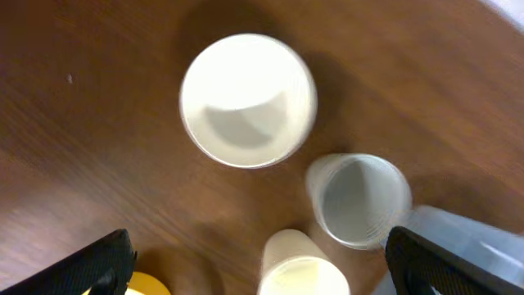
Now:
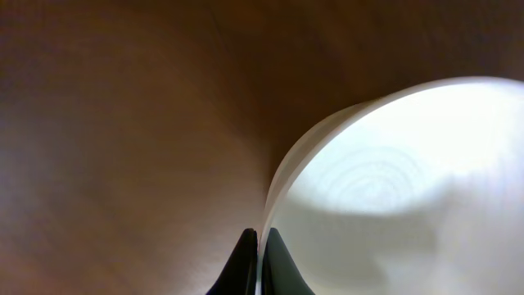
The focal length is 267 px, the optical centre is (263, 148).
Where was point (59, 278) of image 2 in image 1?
[99, 205]
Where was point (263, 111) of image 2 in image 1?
[162, 99]
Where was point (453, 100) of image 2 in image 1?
[234, 69]
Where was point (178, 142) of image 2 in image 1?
[133, 123]
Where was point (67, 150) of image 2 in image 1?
[91, 140]
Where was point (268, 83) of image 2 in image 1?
[160, 88]
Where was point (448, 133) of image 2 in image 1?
[240, 82]
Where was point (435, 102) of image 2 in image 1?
[226, 72]
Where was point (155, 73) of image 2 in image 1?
[116, 98]
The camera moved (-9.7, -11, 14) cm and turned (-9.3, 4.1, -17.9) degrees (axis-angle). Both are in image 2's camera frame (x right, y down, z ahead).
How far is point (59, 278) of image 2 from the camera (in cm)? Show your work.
Match in image 1: (99, 205)
Lens distortion: small
With the camera's turn undone = (99, 205) rotated by (9.3, -4.1, 17.9) degrees = (69, 105)
Disparity in y = 105 − 278 = -173 px
Pixels from centre = 105 − 148 = -43 px
Depth = (focal length × move down − pixels from centre × move ahead) ÷ disparity = (267 × (-11) − (-43) × 14) ÷ (-173) = (-2937 − (-602)) ÷ (-173) = -2335 ÷ (-173) = 13.5 cm
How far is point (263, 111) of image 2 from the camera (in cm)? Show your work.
Match in image 1: (162, 99)
Lens distortion: small
With the camera's turn undone = (162, 99) rotated by (9.3, -4.1, 17.9) degrees = (162, 16)
Disparity in x = 162 − 263 = -101 px
Pixels from centre = 162 − 263 = -101 px
Depth = (focal length × move right − pixels from centre × move ahead) ÷ disparity = (267 × (-9.7) − (-101) × 14) ÷ (-101) = (-2589.9 − (-1414)) ÷ (-101) = -1175.9 ÷ (-101) = 11.6 cm
